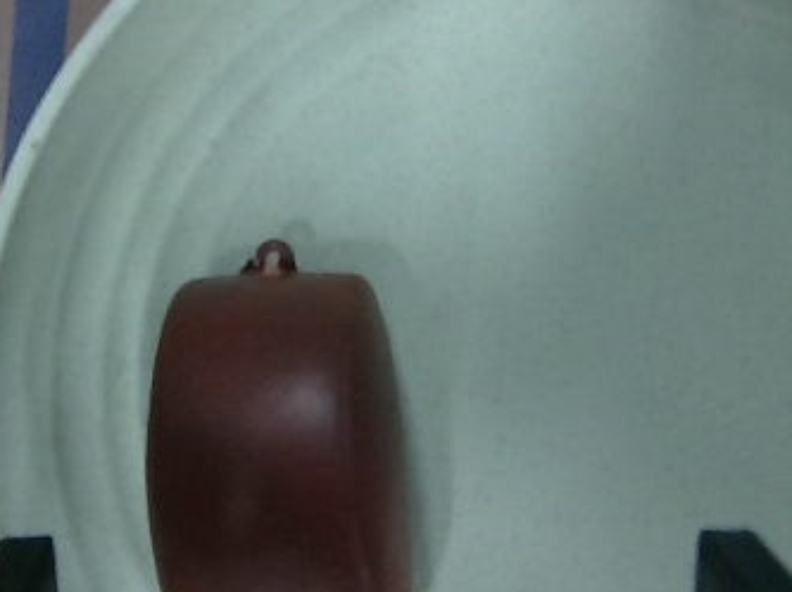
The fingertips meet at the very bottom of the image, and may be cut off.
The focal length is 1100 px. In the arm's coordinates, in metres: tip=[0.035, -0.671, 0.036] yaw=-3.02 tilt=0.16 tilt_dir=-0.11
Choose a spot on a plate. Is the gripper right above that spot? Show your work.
Plate: at (636, 58)
Going straight down, the gripper lands at: (369, 565)
Offset right in the image: about 0.040 m
Offset up in the image: about 0.074 m
Image right, in the arm's axes = (cos(yaw), sin(yaw)) = (cos(-3.02), sin(-3.02)) = (-0.993, -0.121)
Image up, in the arm's axes = (-sin(yaw), cos(yaw)) = (0.121, -0.993)
Move = offset right * image right + offset up * image up = 0.040 * (-0.993, -0.121) + 0.074 * (0.121, -0.993) = (-0.031, -0.078) m
Goal = tip + move = (0.035, -0.671) + (-0.031, -0.078) = (0.004, -0.749) m
Length of the move = sqrt((-0.031)^2 + (-0.078)^2) = 0.084 m
Lined up (within 0.02 m)? 0.084 >= 0.02, so no
